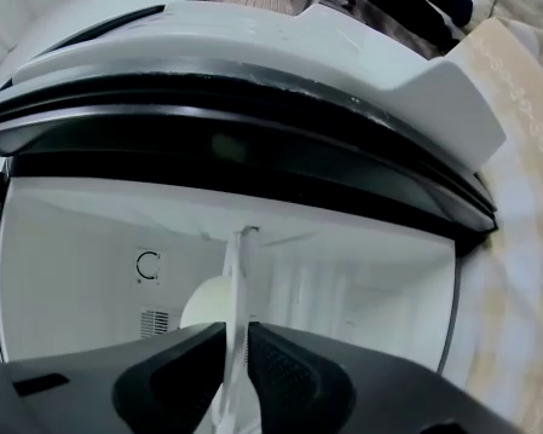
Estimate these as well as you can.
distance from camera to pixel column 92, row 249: 21.1 cm.
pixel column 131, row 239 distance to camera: 23.8 cm.
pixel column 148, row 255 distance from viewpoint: 24.4 cm.
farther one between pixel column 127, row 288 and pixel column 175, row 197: Pixel column 127, row 288.
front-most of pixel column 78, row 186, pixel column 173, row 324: Pixel column 78, row 186.
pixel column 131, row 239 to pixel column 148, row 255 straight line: 3.9 cm.
